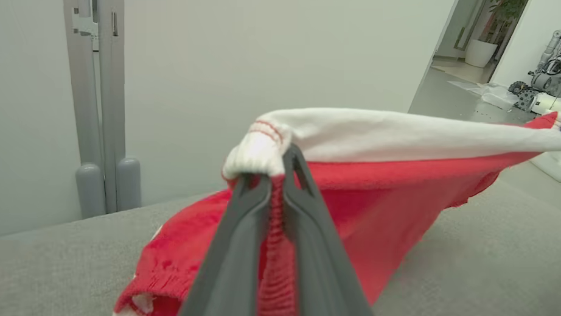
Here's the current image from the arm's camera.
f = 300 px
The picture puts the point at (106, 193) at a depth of 22.1 inches.
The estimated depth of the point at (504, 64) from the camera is 145.2 inches.
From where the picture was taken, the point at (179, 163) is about 24.5 inches away.
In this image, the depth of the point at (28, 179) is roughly 18.2 inches.
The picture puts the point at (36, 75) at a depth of 15.6 inches.
